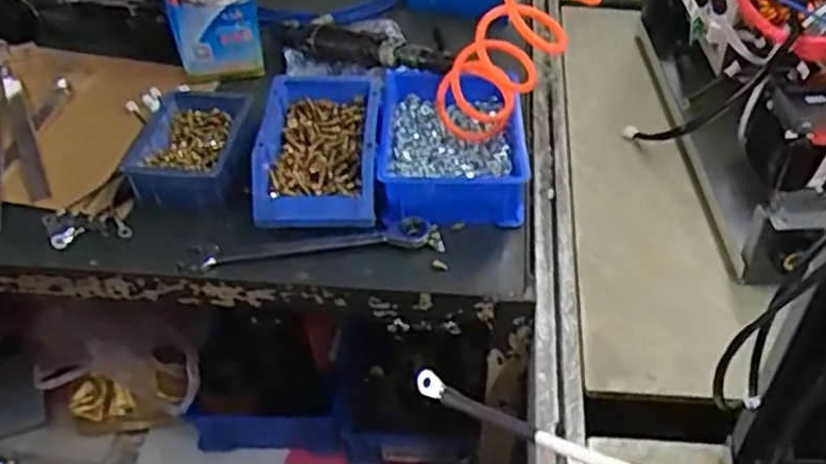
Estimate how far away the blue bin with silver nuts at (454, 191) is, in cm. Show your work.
Edge pixels: (435, 73), (435, 224)
Real size: about 16.4 cm
Apparent size = 224 - 73 = 151 px
Focal length: about 740 px
Distance = focal length * real size / apparent size = 740 * 16.4 / 151 = 80.4 cm
